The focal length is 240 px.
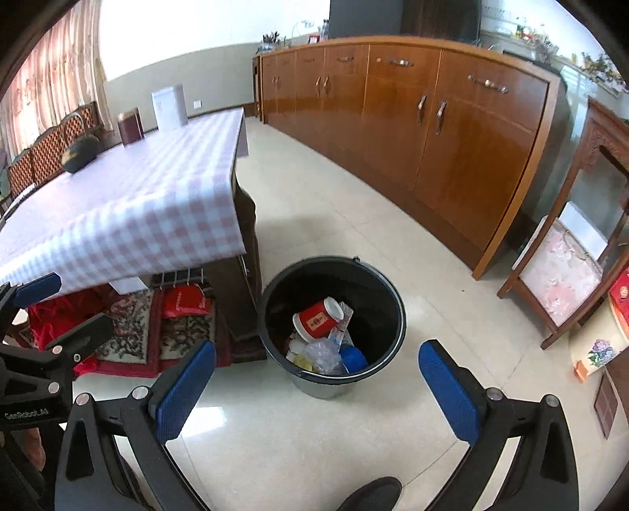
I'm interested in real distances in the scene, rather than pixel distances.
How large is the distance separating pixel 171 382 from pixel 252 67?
3031mm

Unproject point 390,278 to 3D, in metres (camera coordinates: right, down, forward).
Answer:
(0.233, 0.026, 0.741)

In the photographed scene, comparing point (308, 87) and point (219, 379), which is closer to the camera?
point (219, 379)

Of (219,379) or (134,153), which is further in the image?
(219,379)

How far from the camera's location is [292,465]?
387 mm

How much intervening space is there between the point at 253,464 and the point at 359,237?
784 millimetres

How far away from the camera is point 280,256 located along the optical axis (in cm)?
79.4

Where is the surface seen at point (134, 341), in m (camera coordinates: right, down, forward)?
(-0.437, 0.170, 0.437)

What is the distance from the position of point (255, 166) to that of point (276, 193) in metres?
0.38

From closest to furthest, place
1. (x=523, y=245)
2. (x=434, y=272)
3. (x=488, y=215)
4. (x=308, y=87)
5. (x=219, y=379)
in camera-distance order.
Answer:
(x=219, y=379)
(x=488, y=215)
(x=434, y=272)
(x=523, y=245)
(x=308, y=87)

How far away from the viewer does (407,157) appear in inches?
33.22

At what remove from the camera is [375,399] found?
0.49 metres

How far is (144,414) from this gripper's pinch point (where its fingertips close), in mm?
96

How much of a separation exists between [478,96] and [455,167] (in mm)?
273

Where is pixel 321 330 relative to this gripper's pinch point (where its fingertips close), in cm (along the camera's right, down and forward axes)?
(0.8, 7.8, 32.0)

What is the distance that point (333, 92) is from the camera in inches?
40.79

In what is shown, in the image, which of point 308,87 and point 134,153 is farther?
point 308,87

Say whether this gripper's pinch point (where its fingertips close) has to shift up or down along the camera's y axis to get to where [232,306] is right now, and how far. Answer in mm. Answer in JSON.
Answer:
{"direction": "down", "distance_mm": 30}

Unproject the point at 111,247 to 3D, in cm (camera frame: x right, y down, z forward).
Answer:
(-25.8, -2.9, 22.0)

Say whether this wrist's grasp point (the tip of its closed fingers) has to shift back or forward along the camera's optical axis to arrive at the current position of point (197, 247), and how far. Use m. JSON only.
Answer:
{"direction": "forward", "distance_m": 0.145}

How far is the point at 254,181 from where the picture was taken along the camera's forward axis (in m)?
1.17

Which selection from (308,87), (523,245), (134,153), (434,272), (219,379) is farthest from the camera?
(308,87)

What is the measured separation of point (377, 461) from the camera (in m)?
0.39

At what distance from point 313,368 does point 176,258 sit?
29.3 centimetres

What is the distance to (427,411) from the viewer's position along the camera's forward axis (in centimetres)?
46.3

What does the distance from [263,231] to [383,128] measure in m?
0.67

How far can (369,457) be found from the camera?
397mm
